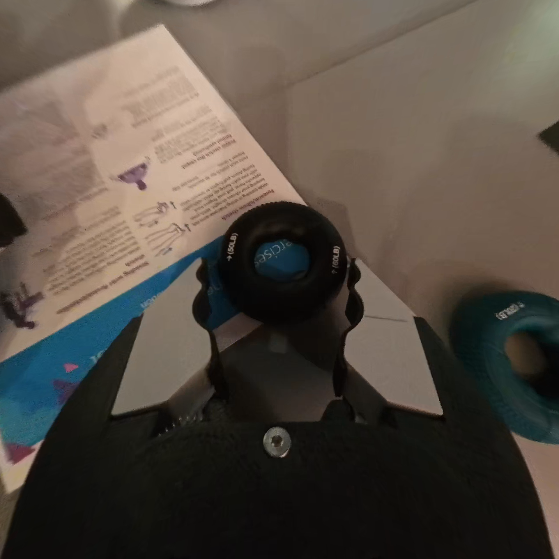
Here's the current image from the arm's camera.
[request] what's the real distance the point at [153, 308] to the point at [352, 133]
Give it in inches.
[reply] 7.3in.
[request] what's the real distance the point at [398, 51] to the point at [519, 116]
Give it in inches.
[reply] 4.5in.
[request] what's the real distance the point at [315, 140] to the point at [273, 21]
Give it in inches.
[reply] 6.4in.
